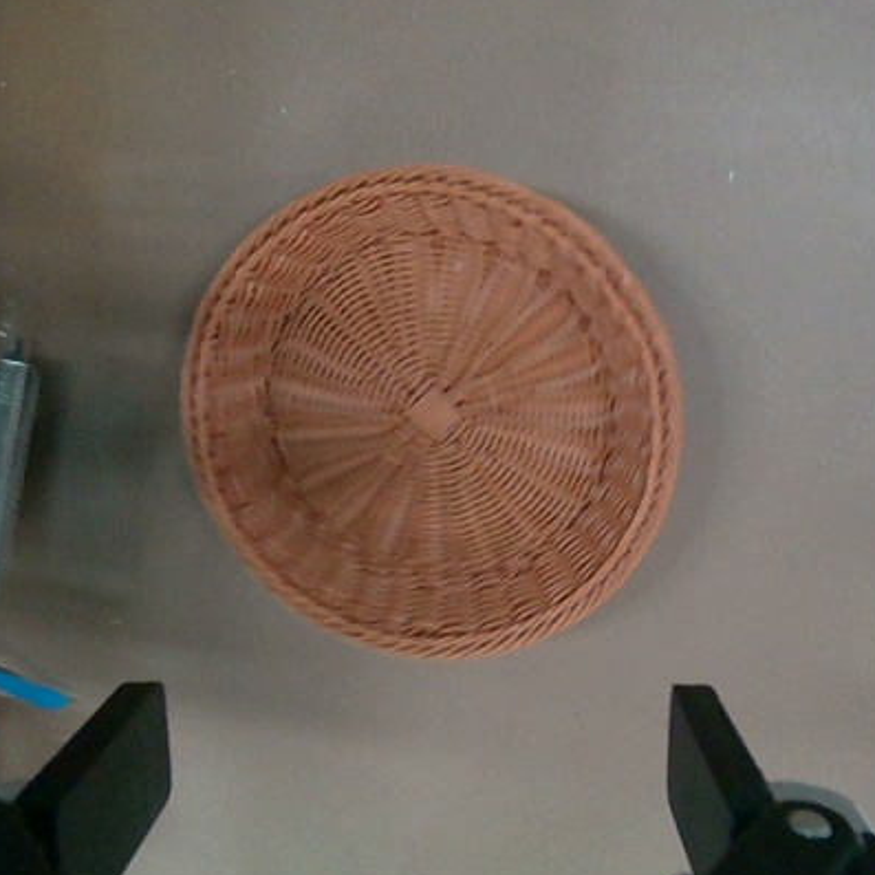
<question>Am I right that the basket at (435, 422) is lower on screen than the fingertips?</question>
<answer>no</answer>
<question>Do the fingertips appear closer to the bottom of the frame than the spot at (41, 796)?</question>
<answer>no</answer>
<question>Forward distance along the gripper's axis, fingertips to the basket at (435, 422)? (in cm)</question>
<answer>37.3</answer>
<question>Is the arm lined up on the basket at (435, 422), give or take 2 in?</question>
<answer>yes</answer>
